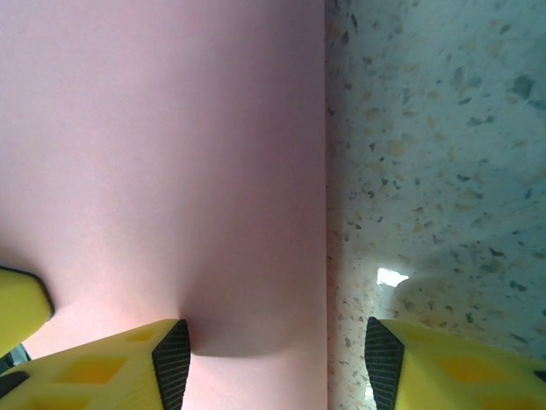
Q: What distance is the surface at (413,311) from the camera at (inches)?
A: 3.6 in
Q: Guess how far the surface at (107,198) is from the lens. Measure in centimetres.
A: 9.2 cm
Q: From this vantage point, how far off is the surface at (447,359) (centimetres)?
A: 6.8 cm
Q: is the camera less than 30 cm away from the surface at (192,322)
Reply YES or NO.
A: YES
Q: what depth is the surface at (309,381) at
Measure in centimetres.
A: 11.1 cm
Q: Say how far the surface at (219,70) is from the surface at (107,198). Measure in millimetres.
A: 47 mm
